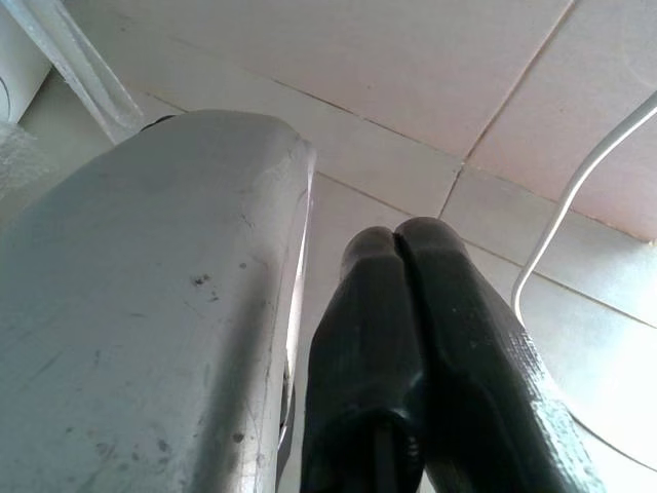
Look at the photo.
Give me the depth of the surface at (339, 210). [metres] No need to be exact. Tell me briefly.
The distance from the camera to the surface at (339, 210) is 0.44 meters.
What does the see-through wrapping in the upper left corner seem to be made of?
Clear plastic
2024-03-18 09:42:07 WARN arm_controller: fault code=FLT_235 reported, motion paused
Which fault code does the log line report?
FLT_235
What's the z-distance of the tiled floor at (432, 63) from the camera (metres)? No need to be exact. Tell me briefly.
The tiled floor at (432, 63) appears at a camera distance of 0.39 meters.
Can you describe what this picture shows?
A black two-fingered gripper points over a tiled floor beside a scuffed grey object with a rounded end, with a white cable curving along the right and some clear plastic at the upper left.
